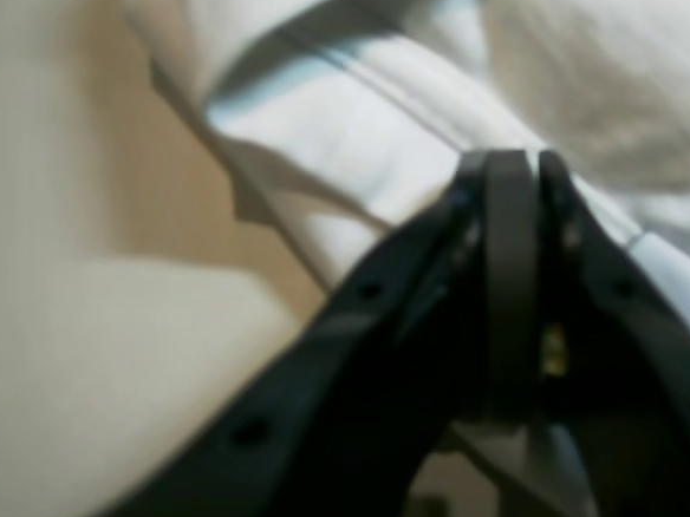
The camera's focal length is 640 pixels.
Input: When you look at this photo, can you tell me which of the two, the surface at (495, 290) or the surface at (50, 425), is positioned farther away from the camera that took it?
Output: The surface at (50, 425) is further away.
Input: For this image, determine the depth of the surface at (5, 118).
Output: I'd estimate 14 centimeters.
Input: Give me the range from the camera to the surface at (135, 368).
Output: 13 centimeters, roughly.
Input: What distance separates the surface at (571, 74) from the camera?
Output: 12 centimeters, roughly.
